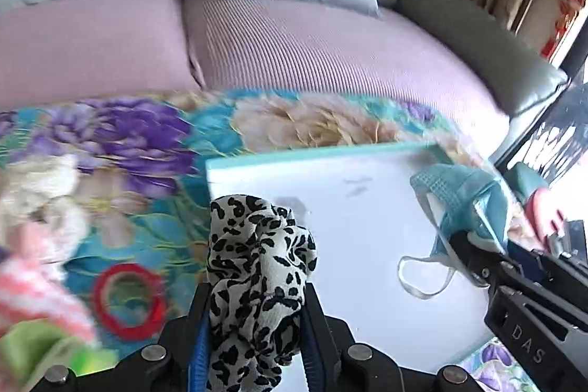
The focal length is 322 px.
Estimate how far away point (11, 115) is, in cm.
30.9
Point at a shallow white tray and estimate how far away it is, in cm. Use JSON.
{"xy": [337, 160], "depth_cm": 32.2}
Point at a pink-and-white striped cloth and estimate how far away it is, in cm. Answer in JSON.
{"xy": [28, 301], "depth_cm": 14.7}
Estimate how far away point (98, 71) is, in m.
0.383
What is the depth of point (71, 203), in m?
0.244
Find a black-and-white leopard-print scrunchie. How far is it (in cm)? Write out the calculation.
Location: (259, 296)
Edges: (210, 297), (303, 304)
Apparent span = √((303 - 210)² + (304 - 297)²) = 93 px
Real span ≈ 3.0 cm
Distance = focal length × real span / apparent span = 322 × 3.0 / 93 = 10.4 cm
